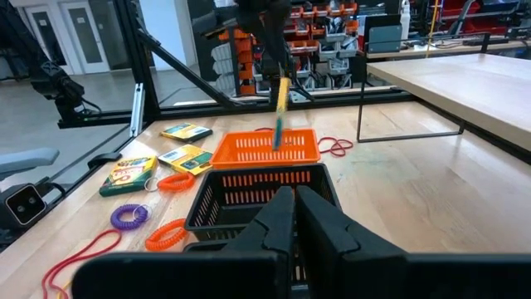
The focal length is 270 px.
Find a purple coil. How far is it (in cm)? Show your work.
Location: (124, 225)
Edges: (110, 217), (147, 217)
Size in pixels = 147 - 110 = 37 px
Actual size: about 5.1 cm
Distance from the camera = focal length * actual size / size in pixels = 270 * 5.1 / 37 = 37.2 cm
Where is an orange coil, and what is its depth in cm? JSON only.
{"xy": [158, 244], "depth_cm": 30.9}
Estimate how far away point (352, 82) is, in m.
2.407
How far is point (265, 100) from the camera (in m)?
0.782
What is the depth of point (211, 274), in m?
0.035
